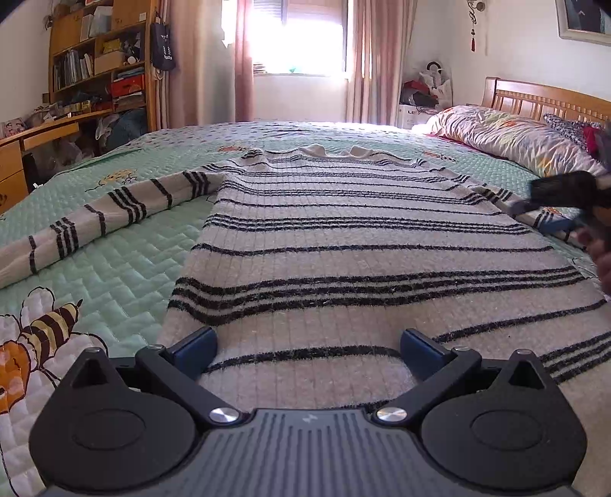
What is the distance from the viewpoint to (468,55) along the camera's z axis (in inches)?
63.31

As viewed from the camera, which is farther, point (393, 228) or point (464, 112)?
point (464, 112)

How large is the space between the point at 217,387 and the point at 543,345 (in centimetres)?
18.6

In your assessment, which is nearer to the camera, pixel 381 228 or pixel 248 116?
pixel 381 228

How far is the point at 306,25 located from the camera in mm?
2031

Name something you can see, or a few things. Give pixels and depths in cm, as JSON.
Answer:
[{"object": "green quilt", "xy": [126, 264], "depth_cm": 20.7}]

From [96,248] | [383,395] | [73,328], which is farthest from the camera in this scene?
[96,248]

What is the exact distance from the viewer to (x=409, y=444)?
0.163ft

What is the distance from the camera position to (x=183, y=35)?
152.9cm

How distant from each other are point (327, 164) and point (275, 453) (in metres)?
0.47

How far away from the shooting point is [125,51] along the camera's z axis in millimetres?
1342

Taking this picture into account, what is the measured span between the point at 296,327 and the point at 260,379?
0.118 feet

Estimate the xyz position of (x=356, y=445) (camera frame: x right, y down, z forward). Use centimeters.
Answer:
(1.0, 3.8, 5.1)

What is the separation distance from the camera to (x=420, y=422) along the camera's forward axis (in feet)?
0.20

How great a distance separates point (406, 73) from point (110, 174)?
8.371 ft

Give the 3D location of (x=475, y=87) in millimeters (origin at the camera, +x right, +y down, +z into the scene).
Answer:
(1329, -1414, 1680)

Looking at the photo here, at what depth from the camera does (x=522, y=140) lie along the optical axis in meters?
0.82

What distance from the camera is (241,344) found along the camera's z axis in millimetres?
130
